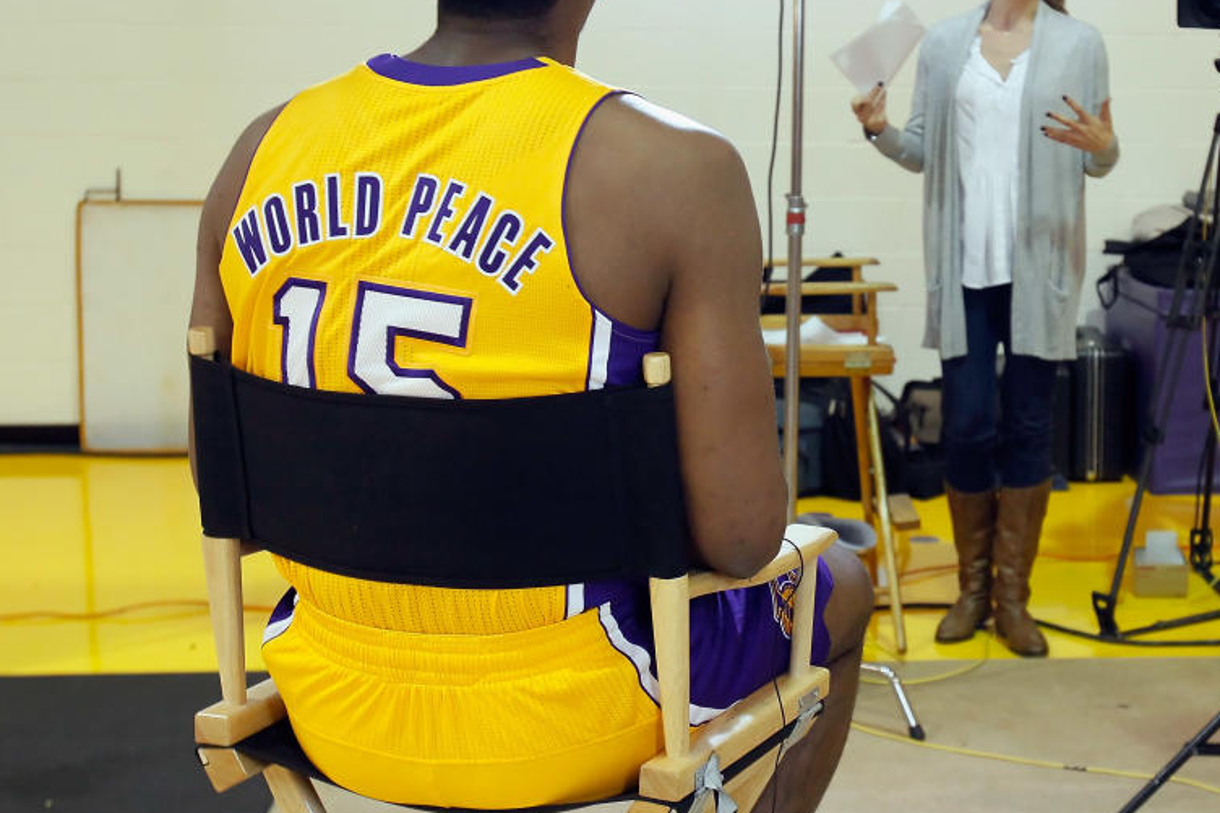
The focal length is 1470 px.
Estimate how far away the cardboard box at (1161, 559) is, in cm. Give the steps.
Edges: (1161, 529), (1161, 597)
True span ≈ 16.8 cm
Apparent span = 597 − 529 = 68 px
Depth = focal length × true span ÷ apparent span = 1470 × 16.8 ÷ 68 = 363.2 cm
